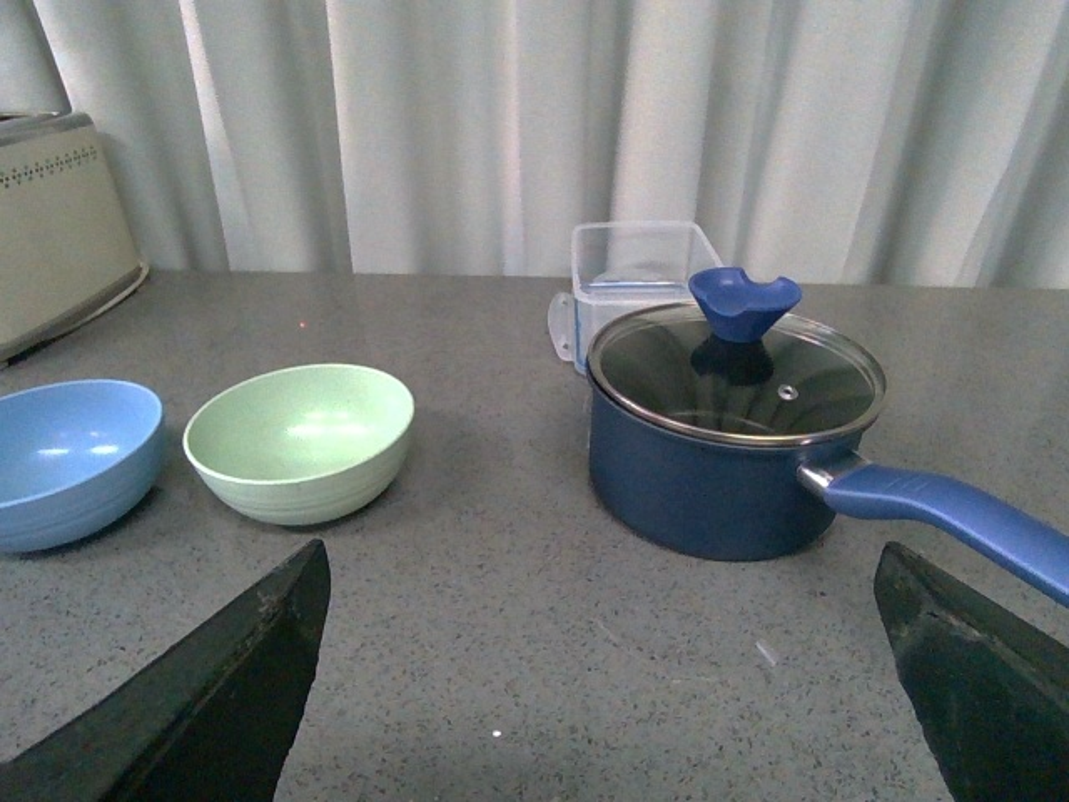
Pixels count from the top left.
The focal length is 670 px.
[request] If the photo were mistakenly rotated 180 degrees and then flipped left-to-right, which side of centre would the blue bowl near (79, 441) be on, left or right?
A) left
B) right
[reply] A) left
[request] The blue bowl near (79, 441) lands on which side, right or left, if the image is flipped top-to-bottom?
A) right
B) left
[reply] B) left
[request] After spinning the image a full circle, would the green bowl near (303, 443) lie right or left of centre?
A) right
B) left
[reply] B) left
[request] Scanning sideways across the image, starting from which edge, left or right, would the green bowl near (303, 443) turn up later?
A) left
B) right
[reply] B) right
